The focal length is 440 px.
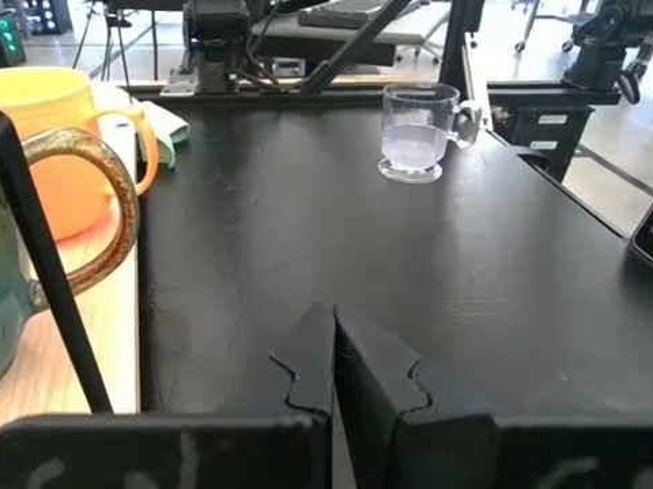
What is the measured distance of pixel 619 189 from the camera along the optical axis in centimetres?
217.8

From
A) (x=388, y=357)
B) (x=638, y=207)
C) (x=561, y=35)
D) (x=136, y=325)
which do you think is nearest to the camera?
(x=388, y=357)

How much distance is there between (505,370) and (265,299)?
15.6cm

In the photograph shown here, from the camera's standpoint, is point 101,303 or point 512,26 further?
point 512,26

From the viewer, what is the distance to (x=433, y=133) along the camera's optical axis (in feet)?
1.469

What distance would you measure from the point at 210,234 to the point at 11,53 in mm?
4370

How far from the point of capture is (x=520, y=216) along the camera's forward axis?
422 mm

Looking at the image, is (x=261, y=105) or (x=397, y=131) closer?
(x=397, y=131)

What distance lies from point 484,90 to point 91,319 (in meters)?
0.601

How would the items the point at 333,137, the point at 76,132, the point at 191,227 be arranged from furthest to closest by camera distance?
the point at 333,137, the point at 191,227, the point at 76,132

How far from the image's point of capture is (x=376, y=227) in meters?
0.390

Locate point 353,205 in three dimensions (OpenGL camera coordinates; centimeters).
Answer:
(2.4, 3.6, -41.9)

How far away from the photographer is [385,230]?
0.387 metres

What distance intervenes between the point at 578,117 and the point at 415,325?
620 mm

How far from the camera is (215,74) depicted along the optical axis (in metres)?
0.657

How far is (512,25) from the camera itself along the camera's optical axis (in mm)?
3666

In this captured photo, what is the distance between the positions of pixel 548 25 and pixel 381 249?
4.107 meters

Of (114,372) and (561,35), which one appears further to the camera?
(561,35)

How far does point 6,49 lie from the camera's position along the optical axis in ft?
11.399

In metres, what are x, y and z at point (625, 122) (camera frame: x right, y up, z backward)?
(1.932, 0.791, -2.997)

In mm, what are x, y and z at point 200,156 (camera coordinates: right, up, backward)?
(-142, 99, -488)

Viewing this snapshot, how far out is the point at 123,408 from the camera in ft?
0.575

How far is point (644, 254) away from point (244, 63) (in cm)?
57.3
